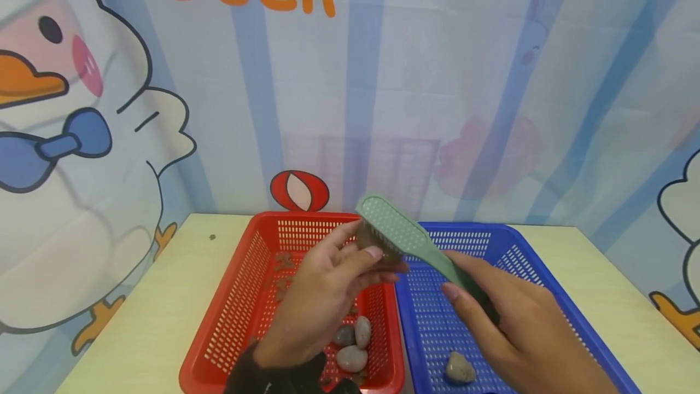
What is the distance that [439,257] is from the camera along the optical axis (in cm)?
25.8

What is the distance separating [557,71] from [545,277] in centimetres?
39.3

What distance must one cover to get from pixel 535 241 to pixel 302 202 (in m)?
0.899

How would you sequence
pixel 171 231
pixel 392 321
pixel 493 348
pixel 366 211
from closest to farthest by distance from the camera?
pixel 493 348 < pixel 366 211 < pixel 392 321 < pixel 171 231

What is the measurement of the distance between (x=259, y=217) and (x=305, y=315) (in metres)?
0.357

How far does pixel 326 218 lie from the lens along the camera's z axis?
0.600 meters

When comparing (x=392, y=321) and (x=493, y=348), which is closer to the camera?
(x=493, y=348)

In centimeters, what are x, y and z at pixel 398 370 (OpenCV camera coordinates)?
(5.8, 23.4, 34.6)

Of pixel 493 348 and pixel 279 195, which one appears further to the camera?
pixel 279 195

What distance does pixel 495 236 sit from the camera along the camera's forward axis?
0.579 metres

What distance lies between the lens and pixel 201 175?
64.6 cm

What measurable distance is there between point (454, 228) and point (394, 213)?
0.352 m

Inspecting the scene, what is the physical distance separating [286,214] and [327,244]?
0.320m

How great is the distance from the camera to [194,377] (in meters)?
0.327

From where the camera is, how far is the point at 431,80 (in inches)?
19.85

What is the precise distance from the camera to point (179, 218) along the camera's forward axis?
2.149 feet

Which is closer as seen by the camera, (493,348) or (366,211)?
(493,348)

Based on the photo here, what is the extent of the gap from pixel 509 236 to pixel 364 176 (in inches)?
12.84

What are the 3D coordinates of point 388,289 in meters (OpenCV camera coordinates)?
(0.058, 0.156, 0.434)

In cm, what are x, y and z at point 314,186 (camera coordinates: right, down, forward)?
(-8.5, -2.8, 66.0)

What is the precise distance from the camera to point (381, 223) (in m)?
0.274

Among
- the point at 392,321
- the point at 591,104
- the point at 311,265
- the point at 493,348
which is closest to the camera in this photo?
the point at 493,348

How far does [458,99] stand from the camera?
52.5cm
